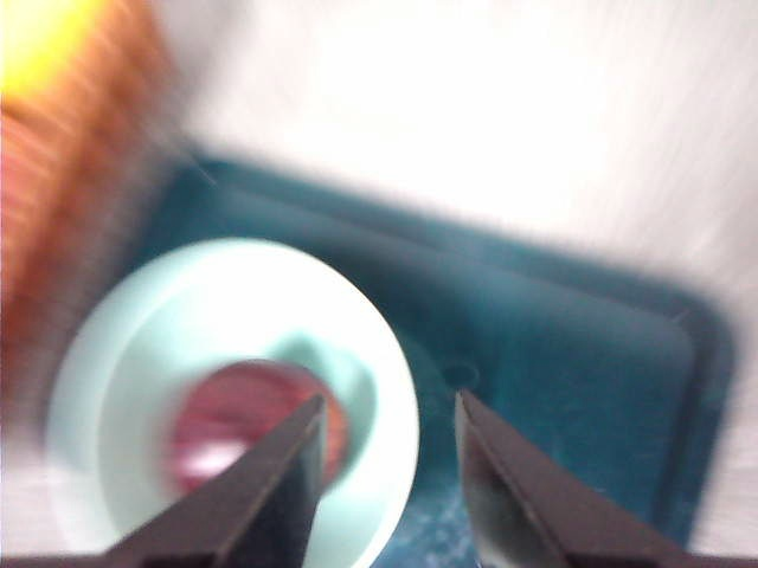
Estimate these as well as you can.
Input: Am I, at my fingertips, closer than 9 centimeters to the pale green round bowl @ (155, 356)? Answer yes or no.
Output: No
Input: sideways move needed to align with the dark maroon plum @ (230, 426) in centimetres?
Output: left: 5.8
Input: wrist view, how much up or down to line the jaws with the dark maroon plum @ (230, 426) in centimetres?
Output: down: 4.7
